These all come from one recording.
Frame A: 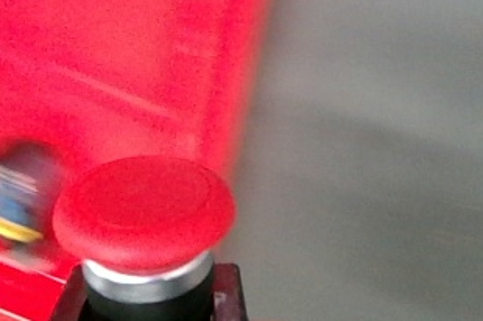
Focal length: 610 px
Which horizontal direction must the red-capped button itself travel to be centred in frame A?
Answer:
right
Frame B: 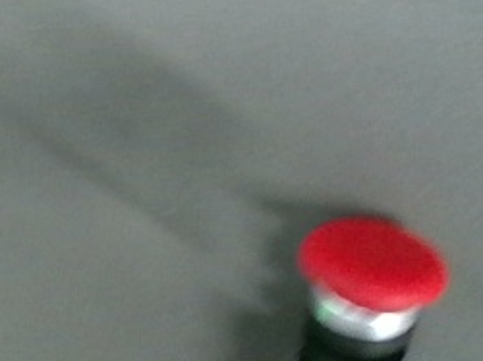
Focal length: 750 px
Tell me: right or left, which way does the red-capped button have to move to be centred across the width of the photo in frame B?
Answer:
left
